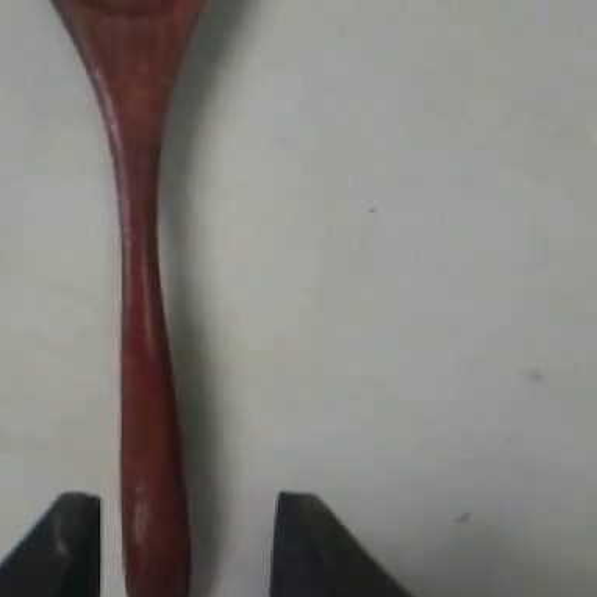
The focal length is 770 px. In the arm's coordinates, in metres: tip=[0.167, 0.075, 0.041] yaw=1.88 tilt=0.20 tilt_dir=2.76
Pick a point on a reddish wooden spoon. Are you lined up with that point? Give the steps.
Reddish wooden spoon: at (130, 39)
Spot straight below the gripper: (165, 457)
Offset right in the image: about -0.007 m
Offset up in the image: about 0.082 m
Image right, in the arm's axes = (cos(yaw), sin(yaw)) = (cos(1.88), sin(1.88)) = (-0.304, 0.953)
Image up, in the arm's axes = (-sin(yaw), cos(yaw)) = (-0.953, -0.304)
Move = offset right * image right + offset up * image up = -0.007 * (-0.304, 0.953) + 0.082 * (-0.953, -0.304) = (-0.076, -0.032) m
Target = tip + move = (0.167, 0.075) + (-0.076, -0.032) = (0.091, 0.043) m
Distance to move = sqrt((-0.076)^2 + (-0.032)^2) = 0.082 m
Lined up (within 0.02 m)? 0.082 >= 0.02, so no
